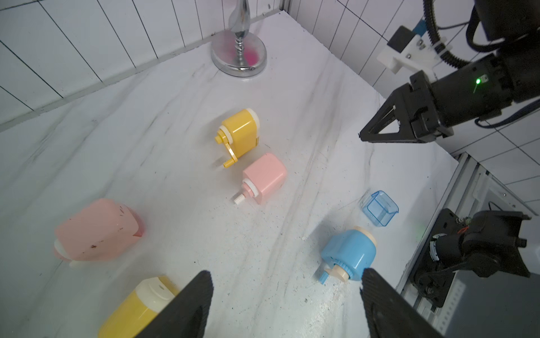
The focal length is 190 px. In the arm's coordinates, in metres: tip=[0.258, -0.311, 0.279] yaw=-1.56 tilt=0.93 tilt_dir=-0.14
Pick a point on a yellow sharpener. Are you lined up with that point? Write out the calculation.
Yellow sharpener: at (239, 128)
Going straight down, the gripper lands at: (246, 268)
Offset right in the image ≈ -0.031 m
Offset up in the image ≈ 0.213 m
Image right, in the arm's axes = (cos(yaw), sin(yaw)) = (cos(-1.56), sin(-1.56)) = (0.011, -1.000)
Image up, in the arm's axes = (-sin(yaw), cos(yaw)) = (1.000, 0.011)
Move = offset right × image right + offset up × image up = -0.031 × (0.011, -1.000) + 0.213 × (1.000, 0.011) = (0.213, 0.033) m
Target = tip + move = (0.258, -0.311) + (0.213, 0.033) = (0.471, -0.278) m
Length of the move = √(0.213² + 0.033²) = 0.216 m
Lined up (within 0.02 m)? 0.216 ≥ 0.02, so no
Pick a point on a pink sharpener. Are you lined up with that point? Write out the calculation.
Pink sharpener: at (265, 175)
Going straight down, the gripper lands at: (246, 268)
Offset right in the image ≈ 0.018 m
Offset up in the image ≈ 0.131 m
Image right, in the arm's axes = (cos(yaw), sin(yaw)) = (cos(-1.56), sin(-1.56)) = (0.011, -1.000)
Image up, in the arm's axes = (-sin(yaw), cos(yaw)) = (1.000, 0.011)
Move = offset right × image right + offset up × image up = 0.018 × (0.011, -1.000) + 0.131 × (1.000, 0.011) = (0.131, -0.017) m
Target = tip + move = (0.258, -0.311) + (0.131, -0.017) = (0.389, -0.328) m
Length of the move = √(0.131² + (-0.017)²) = 0.132 m
Lined up (within 0.02 m)? 0.132 ≥ 0.02, so no
